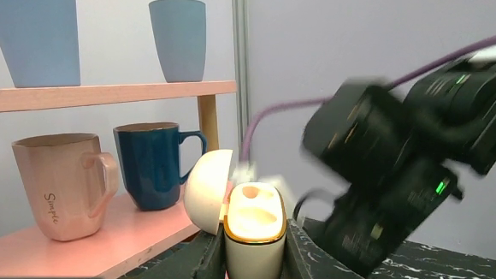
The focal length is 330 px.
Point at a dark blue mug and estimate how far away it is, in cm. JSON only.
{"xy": [149, 146], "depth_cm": 41.7}
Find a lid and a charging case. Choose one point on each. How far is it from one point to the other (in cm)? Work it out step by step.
Lid: pixel (206, 186), depth ≈ 11.1 cm
Charging case: pixel (251, 213), depth ≈ 11.9 cm
Offset in the image plane ≈ 1.8 cm
Depth offset = 11.9 - 11.1 = 0.8 cm
Distance = sqrt(offset in the image plane^2 + depth offset^2) = sqrt(1.8^2 + 0.8^2) = 2.0 cm
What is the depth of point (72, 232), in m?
0.36
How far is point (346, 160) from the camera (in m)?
0.22
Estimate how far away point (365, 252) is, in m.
0.26
